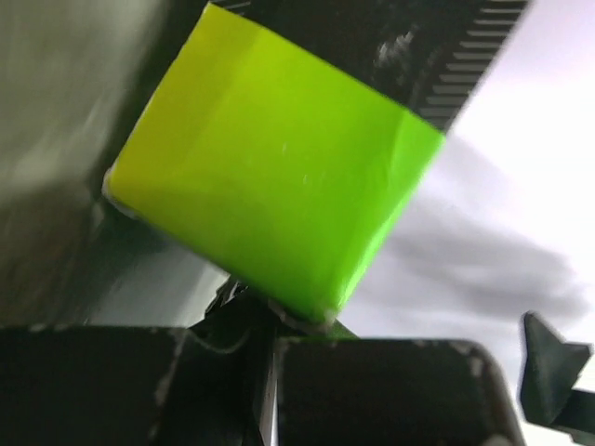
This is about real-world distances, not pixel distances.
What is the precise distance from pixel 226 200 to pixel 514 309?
405 millimetres

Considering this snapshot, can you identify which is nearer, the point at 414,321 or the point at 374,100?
the point at 374,100

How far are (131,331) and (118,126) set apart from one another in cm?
5.9

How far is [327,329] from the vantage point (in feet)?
0.253

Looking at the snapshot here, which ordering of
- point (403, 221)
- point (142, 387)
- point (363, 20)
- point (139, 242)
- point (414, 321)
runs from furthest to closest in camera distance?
point (414, 321) → point (403, 221) → point (139, 242) → point (363, 20) → point (142, 387)

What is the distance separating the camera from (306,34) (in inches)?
2.96

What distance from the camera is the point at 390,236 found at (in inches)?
15.32

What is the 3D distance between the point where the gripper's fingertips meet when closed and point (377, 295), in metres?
0.291

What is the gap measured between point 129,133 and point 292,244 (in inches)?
1.79

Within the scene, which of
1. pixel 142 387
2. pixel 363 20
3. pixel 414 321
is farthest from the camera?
pixel 414 321

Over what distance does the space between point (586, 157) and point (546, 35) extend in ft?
0.367

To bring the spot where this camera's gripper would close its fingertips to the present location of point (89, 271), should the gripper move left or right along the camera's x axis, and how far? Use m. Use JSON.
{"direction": "left", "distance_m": 0.042}

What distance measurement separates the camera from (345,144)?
75mm

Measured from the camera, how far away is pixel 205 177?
76 mm

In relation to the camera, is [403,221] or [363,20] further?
[403,221]

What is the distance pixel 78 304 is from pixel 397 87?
0.086m

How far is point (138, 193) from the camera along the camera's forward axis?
3.02 inches

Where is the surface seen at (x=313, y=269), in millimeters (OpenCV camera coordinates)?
(4, 9, 75)

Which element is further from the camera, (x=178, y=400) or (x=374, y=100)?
(x=374, y=100)

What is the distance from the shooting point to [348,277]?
0.249ft

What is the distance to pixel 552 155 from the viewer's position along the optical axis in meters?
0.327

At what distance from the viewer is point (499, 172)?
0.342 m

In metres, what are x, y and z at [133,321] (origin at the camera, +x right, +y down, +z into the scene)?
(-0.051, 0.030, 0.114)

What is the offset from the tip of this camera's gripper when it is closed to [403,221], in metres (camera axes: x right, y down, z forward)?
(0.119, -0.022, 0.231)

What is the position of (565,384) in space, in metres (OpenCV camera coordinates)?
(0.198, 0.117, 0.264)

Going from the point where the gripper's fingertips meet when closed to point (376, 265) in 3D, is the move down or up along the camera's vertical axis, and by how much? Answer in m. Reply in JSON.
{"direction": "down", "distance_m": 0.027}

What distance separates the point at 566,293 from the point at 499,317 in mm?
67
